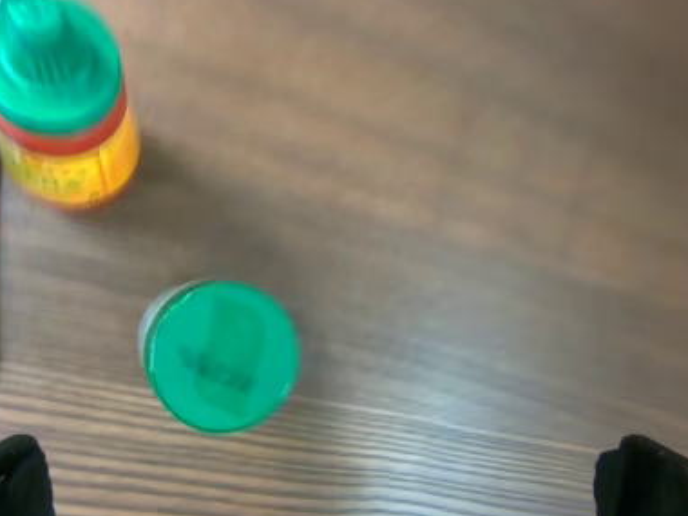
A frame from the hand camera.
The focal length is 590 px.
<question>With x counting up from the image's left edge, would assigning the bottle @ <44, 47>'s x to the green round lid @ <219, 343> by mistake give an x that is too large or too small?</question>
<answer>too small</answer>
<question>Would `dist(the bottle @ <44, 47>) < dist(the green round lid)` evaluate to true, with dist measured from the camera?</question>
<answer>yes</answer>
<question>Suppose the planner flips the frame vertically. Which side, right or left, holds the green round lid?</question>
<answer>left</answer>
<question>To separate the bottle @ <44, 47> from the gripper, is it good advice to move the bottle @ <44, 47> toward the camera image's right?</question>
<answer>no</answer>
